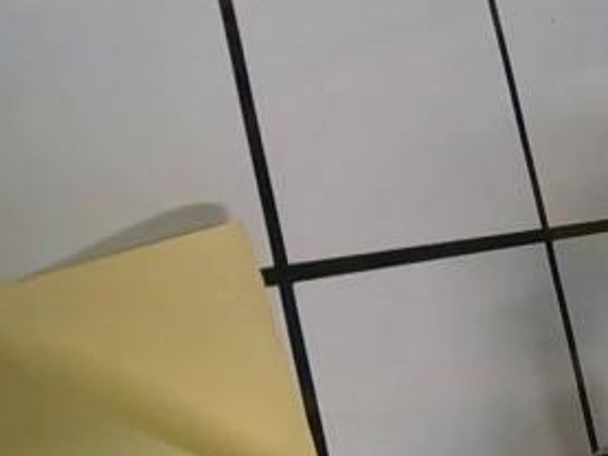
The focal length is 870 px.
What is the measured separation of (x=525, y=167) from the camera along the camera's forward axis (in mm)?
246

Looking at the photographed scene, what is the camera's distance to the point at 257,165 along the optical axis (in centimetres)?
18.0

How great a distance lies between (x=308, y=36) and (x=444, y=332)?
0.249 ft

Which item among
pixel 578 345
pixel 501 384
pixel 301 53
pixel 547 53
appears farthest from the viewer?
pixel 547 53

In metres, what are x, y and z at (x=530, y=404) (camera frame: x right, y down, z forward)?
(0.059, 0.046, 0.223)

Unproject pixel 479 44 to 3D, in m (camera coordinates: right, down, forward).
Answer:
(0.049, -0.051, 0.244)

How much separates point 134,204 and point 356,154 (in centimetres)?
6.1

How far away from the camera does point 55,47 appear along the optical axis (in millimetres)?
155

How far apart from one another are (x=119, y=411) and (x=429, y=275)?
3.50 inches

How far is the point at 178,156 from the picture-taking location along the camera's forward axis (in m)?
0.167

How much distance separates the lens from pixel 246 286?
0.559 ft

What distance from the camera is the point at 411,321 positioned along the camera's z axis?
200mm

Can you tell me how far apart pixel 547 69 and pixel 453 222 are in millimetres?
76

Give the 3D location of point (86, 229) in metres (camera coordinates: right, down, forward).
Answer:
(-0.037, 0.000, 0.151)

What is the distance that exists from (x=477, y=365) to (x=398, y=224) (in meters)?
0.041

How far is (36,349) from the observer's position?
0.139 meters

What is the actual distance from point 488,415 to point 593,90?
125 millimetres

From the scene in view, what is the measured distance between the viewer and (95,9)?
16.3cm

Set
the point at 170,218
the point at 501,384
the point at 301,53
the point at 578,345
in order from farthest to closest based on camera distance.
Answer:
the point at 578,345 → the point at 501,384 → the point at 301,53 → the point at 170,218

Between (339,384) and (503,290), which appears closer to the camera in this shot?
(339,384)

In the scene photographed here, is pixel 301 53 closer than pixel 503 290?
Yes

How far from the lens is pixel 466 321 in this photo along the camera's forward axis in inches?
8.37
